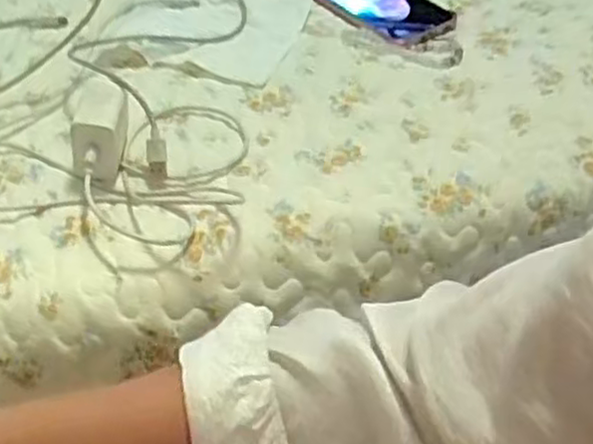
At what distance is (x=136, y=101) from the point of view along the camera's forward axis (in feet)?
1.743

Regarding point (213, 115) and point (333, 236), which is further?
point (213, 115)

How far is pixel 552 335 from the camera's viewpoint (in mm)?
275

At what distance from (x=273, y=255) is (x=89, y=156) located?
0.141 meters

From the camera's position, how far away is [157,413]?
1.058ft

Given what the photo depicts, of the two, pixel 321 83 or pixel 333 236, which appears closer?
pixel 333 236

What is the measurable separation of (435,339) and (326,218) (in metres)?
0.191

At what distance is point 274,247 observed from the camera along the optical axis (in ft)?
1.593

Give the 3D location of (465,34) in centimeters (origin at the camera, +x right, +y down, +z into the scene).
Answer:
(15.4, -17.0, 67.1)

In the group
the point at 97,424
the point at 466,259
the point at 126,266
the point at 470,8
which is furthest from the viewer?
the point at 470,8

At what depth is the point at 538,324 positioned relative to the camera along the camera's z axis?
0.279 meters

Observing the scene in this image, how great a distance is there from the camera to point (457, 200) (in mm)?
520

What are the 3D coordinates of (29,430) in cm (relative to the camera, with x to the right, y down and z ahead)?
(-10.8, 8.4, 29.6)

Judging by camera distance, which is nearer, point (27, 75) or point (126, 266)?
point (126, 266)

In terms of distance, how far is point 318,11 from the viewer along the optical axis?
725 millimetres

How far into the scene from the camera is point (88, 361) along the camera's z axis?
45.9 centimetres

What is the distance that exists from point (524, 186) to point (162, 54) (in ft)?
1.061

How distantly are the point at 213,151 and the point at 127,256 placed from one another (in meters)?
0.121

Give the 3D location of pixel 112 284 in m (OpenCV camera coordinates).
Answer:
(-0.116, 0.039, 0.464)

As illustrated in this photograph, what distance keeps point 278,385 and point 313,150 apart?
9.85 inches

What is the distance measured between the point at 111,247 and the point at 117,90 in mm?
119

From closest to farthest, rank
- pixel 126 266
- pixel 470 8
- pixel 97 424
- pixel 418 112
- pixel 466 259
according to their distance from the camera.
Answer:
pixel 97 424, pixel 126 266, pixel 466 259, pixel 418 112, pixel 470 8

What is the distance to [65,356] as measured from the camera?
451mm
